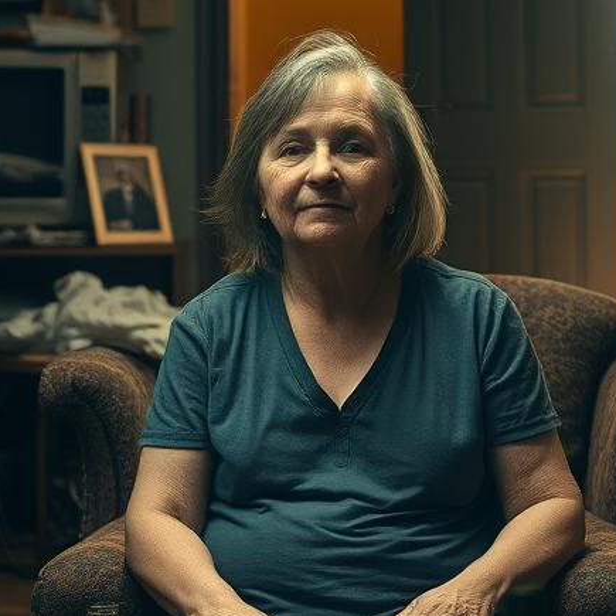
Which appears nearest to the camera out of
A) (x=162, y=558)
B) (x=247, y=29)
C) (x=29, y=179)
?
(x=162, y=558)

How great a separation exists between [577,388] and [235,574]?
727mm

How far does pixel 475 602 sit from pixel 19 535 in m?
2.74

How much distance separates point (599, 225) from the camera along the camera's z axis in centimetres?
439

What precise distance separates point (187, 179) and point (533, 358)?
3.03 meters

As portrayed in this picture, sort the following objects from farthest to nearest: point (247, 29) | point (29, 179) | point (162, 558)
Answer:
point (247, 29)
point (29, 179)
point (162, 558)

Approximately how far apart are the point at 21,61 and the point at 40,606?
2.63 metres

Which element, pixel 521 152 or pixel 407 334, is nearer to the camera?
pixel 407 334

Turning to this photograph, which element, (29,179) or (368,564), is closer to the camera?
(368,564)

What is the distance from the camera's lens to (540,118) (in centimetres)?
447

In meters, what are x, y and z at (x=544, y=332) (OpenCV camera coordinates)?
(0.36, 0.04, 2.27)

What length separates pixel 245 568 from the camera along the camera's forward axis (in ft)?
5.70

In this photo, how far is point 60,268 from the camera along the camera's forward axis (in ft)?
14.6

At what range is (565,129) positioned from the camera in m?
4.44

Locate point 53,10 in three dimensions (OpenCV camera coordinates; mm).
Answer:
(-794, -925, 4577)

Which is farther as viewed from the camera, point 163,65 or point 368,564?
point 163,65

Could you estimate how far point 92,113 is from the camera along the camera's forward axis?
4266 mm

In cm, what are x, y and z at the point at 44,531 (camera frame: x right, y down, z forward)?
(-68, 57, 387)

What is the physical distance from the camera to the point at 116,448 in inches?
81.8

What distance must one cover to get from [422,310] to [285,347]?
18 cm

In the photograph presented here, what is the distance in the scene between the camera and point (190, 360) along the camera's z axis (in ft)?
6.00

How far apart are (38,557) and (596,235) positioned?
184cm

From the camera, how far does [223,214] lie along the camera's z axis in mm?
1945
